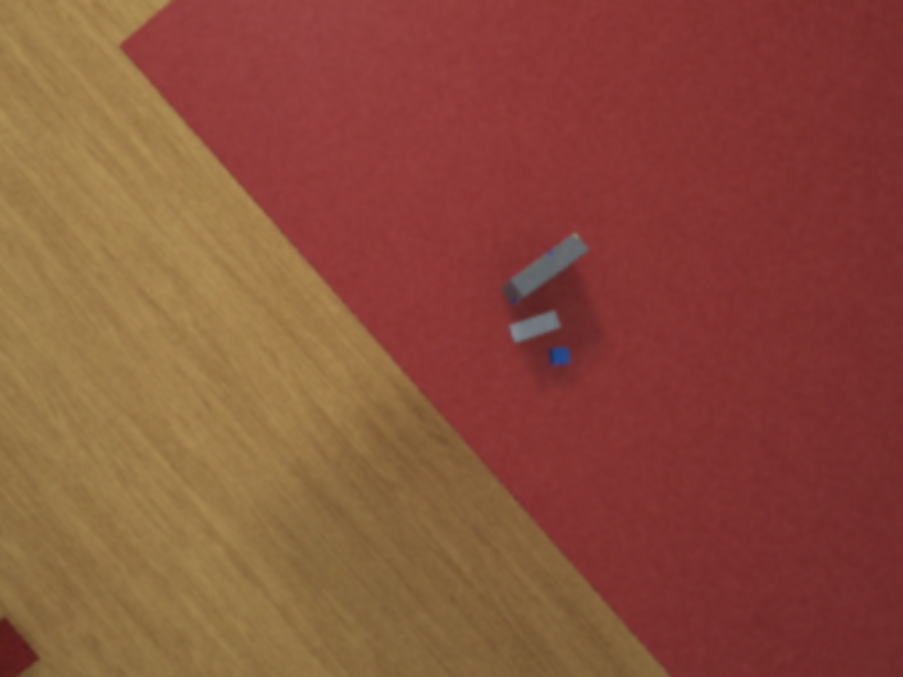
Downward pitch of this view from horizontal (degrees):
84
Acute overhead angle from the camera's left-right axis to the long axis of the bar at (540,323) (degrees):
19
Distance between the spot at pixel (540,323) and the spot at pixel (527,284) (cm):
9
